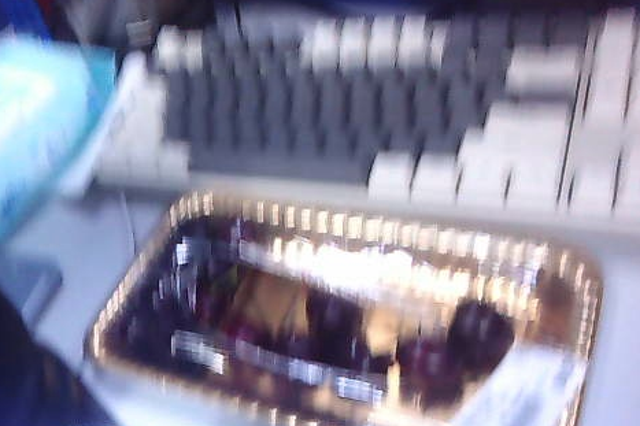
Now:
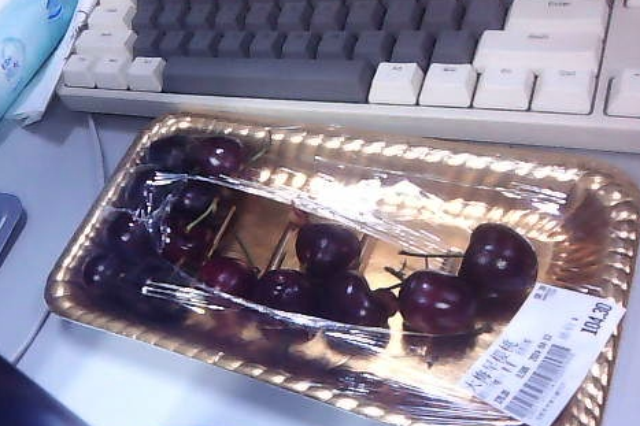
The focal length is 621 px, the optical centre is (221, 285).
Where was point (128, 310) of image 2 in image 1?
[158, 359]
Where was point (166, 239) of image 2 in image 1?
[192, 296]
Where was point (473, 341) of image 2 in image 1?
[461, 390]
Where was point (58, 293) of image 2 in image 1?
[95, 343]
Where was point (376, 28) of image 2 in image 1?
[374, 126]
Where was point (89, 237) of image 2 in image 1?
[124, 294]
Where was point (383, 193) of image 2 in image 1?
[381, 261]
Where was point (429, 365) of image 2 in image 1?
[423, 409]
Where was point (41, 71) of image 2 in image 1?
[80, 154]
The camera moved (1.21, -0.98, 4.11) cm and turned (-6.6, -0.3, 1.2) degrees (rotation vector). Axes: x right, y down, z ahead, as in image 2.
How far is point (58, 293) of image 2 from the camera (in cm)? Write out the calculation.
Match in image 1: (95, 343)
Lens distortion: small
Without the rotation = (95, 343) rotated by (6.6, 0.3, -1.2) degrees = (99, 274)
Shift in x = 99 - 58 = 41 px
Pixels from centre = 99 - 221 = -122 px
Depth = (focal length · move right - pixels from centre · move ahead) / shift = (621 · 1.21 - (-122) · 4.11) / 41 = (751.41 - (-501.42)) / 41 = 1252.83 / 41 = 30.6 cm
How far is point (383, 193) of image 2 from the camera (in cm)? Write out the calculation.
Match in image 1: (381, 261)
Lens distortion: small
Without the rotation = (381, 261) rotated by (6.6, 0.3, -1.2) degrees = (385, 185)
Shift in y = 185 - 193 = -8 px, too small to triangulate
Estimated depth ≈ 29.4 cm
